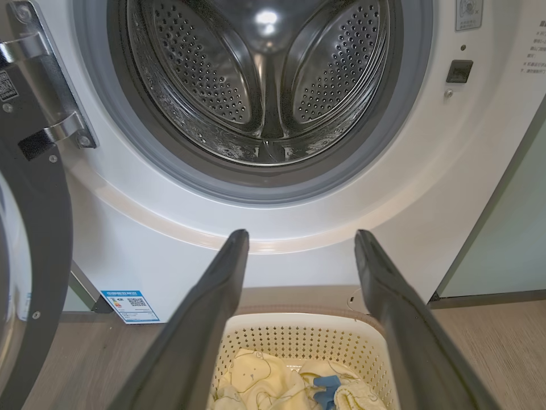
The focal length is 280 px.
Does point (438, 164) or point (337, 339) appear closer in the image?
point (438, 164)

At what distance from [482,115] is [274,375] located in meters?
0.482

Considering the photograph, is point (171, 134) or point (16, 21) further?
point (171, 134)

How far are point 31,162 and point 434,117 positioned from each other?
0.392 meters

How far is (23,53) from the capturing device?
0.242 meters

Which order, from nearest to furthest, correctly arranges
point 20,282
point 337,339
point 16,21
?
point 20,282
point 16,21
point 337,339

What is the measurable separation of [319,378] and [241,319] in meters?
0.153

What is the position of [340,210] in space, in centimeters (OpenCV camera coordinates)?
(9.4, 0.9, 38.0)

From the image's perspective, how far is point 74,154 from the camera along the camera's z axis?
328 mm

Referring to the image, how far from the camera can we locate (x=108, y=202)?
0.364 metres

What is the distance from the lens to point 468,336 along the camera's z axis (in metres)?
0.518

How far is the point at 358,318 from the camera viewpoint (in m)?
0.417

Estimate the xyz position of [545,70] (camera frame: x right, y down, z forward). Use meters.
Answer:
(0.262, -0.131, 0.230)

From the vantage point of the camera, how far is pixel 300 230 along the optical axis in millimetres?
408

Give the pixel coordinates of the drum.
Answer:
(265, 80)

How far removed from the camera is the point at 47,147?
0.901 feet

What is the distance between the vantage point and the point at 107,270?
0.458 metres

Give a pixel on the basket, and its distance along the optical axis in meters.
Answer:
(305, 336), 0.462 meters

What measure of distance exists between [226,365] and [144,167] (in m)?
0.345
